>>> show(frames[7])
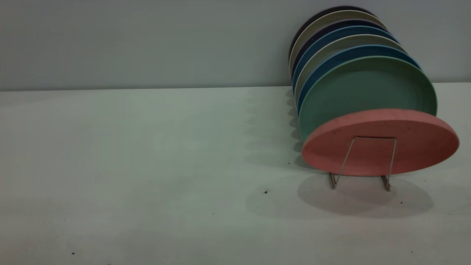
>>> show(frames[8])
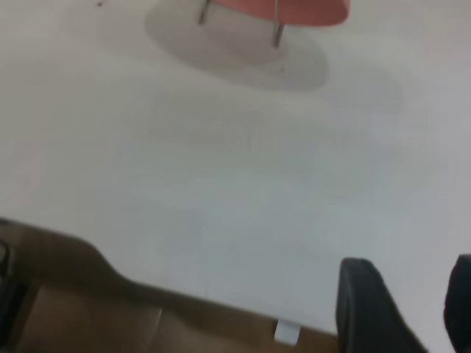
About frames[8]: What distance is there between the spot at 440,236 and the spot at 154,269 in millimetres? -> 268 mm.
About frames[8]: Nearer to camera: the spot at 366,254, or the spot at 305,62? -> The spot at 366,254.
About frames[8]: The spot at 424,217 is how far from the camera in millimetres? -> 431 mm.
